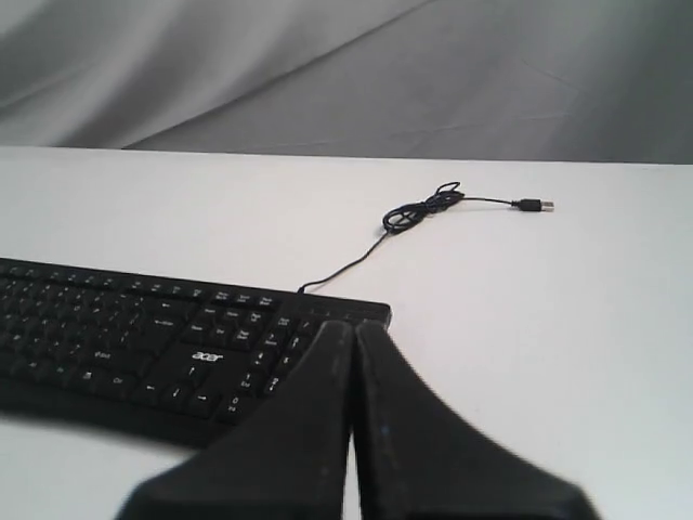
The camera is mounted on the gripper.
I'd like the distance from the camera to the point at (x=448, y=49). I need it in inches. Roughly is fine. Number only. 42
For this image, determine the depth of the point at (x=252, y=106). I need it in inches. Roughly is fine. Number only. 47
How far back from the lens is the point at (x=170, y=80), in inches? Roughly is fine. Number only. 47
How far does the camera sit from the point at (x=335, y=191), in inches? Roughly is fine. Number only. 25
